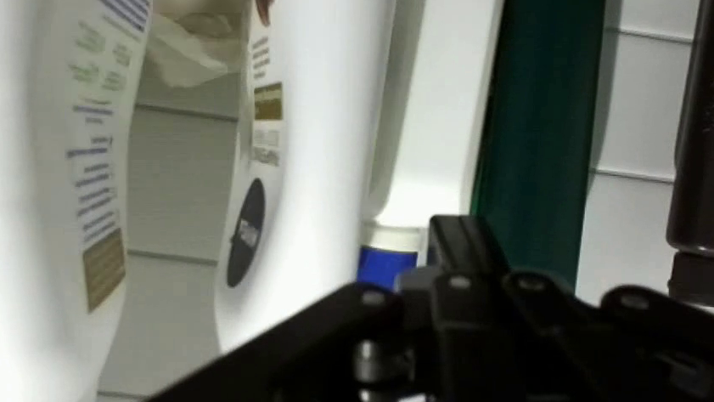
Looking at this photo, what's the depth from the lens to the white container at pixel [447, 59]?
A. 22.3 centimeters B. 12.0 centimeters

A

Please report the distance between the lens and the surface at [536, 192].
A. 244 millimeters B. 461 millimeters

A

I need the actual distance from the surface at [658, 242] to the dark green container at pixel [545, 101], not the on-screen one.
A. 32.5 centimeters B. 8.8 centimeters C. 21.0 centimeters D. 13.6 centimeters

D

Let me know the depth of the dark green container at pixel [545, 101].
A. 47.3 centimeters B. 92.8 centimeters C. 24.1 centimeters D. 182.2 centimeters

C

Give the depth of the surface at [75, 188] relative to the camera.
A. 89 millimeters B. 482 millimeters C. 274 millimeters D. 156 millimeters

D

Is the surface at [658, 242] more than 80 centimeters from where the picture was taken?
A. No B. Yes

A

